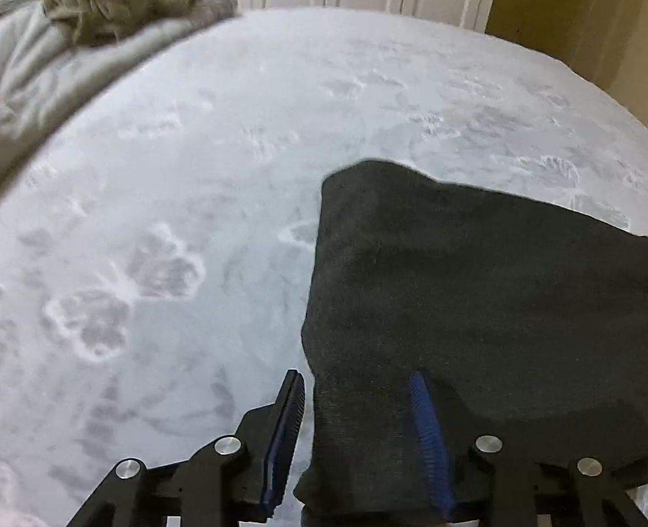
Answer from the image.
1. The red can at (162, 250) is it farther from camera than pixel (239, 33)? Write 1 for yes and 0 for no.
This photo doesn't show any red can.
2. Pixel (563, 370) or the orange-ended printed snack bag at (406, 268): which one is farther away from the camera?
I can't spot any orange-ended printed snack bag.
3. If I'm looking through this camera, how far away is the bed at (180, 187), in cm? A rough figure will do.
27 cm
4. Find out if pixel (416, 0) is farther than 85 cm from the camera
Write 1 for yes and 0 for no.
1
